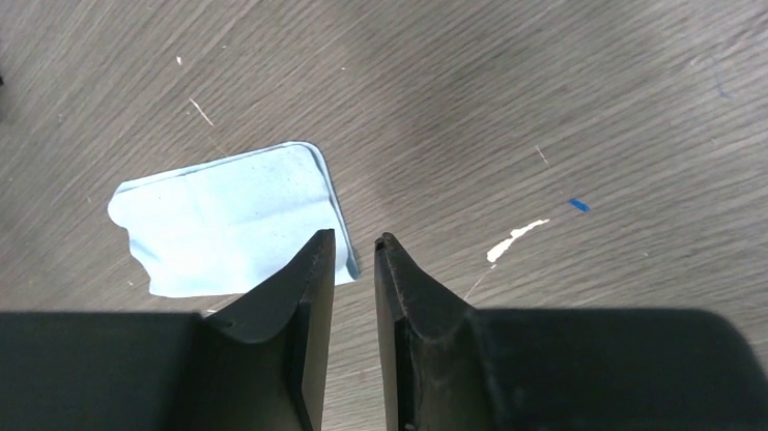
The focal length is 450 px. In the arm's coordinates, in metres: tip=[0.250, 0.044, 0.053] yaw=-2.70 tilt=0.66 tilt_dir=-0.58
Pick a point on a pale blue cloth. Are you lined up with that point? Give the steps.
Pale blue cloth: at (221, 218)
Spot straight below the gripper: (392, 199)
Offset right in the picture ≈ -0.089 m
Offset up in the picture ≈ -0.021 m
Picture right, in the arm's axes = (cos(yaw), sin(yaw)) = (cos(-2.70), sin(-2.70)) = (-0.904, -0.427)
Picture up, in the arm's axes = (-sin(yaw), cos(yaw)) = (0.427, -0.904)
Move = offset right × picture right + offset up × picture up = -0.089 × (-0.904, -0.427) + (-0.021) × (0.427, -0.904) = (0.071, 0.057) m
Target = tip + move = (0.250, 0.044) + (0.071, 0.057) = (0.321, 0.101) m
Distance to move = √(0.071² + 0.057²) = 0.091 m
Lined up (within 0.02 m)? 0.091 ≥ 0.02, so no
